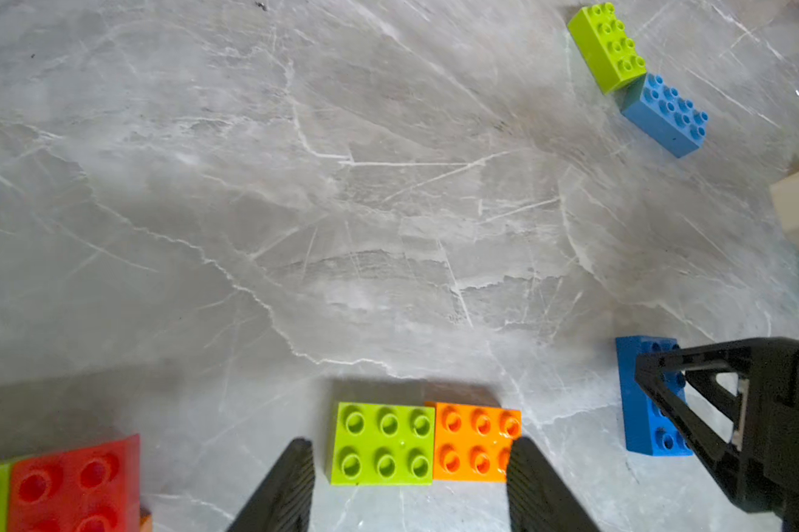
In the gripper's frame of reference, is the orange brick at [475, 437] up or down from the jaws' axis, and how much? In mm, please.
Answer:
89 millimeters down.
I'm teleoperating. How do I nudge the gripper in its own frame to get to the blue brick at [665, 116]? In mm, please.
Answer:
199 millimeters to the right / 19 millimeters up / 259 millimeters forward.
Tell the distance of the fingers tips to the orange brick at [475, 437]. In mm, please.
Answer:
121 millimeters.
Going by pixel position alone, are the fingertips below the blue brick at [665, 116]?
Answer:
Yes.
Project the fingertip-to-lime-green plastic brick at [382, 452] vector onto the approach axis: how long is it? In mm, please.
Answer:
62 millimeters.
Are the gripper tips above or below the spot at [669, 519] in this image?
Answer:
Above.
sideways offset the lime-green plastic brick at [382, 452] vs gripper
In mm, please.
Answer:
13 millimeters to the left.
